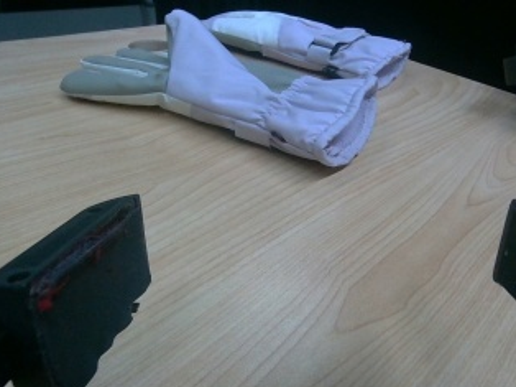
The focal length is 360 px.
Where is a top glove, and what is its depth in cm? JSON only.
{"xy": [349, 53], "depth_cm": 35.1}
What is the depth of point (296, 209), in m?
0.200
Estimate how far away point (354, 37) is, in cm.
37.8
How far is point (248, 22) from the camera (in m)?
0.401
